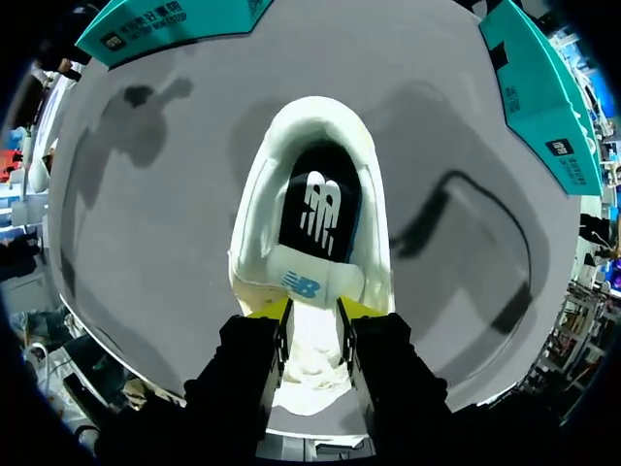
Please report the distance between the lens and the point at (462, 259). Answer in cm.
20.3
The point at (248, 287) from the point at (435, 372), distance? Answer in cm.
32.0
Does the point at (248, 287) appear deeper in the image than the point at (355, 76)?
No.
Say the depth of the point at (162, 254). Answer in cm.
19.6
Q: distance between the point at (199, 259) and the point at (462, 259)? Answer in cm.
30.6
Using depth, how far is the point at (162, 254) from the point at (355, 76)? Answer in cm.
30.4
Let me know whether the point at (199, 259) is farther from the camera than 8.6 centimetres.
Yes.
